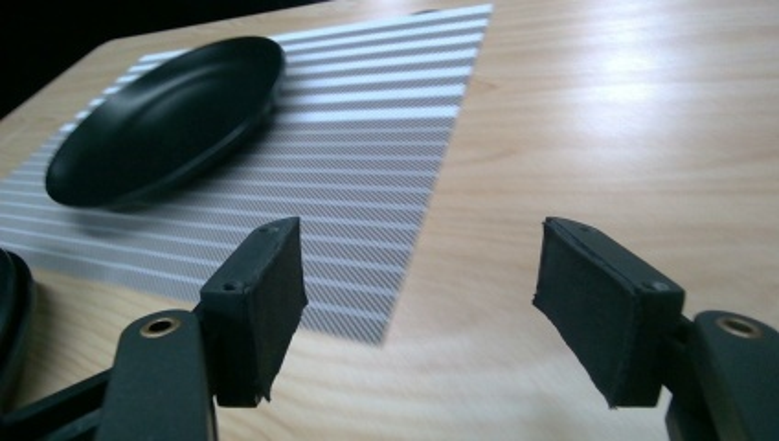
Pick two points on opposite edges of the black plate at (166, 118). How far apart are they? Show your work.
Physical span: about 20.2 cm
Edges: (51, 194), (283, 56)
Span in the image = sqrt((283 - 51)^2 + (194 - 56)^2) = 270 px
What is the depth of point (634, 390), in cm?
7.3
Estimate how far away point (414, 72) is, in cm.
30.2
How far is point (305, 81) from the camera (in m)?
0.345
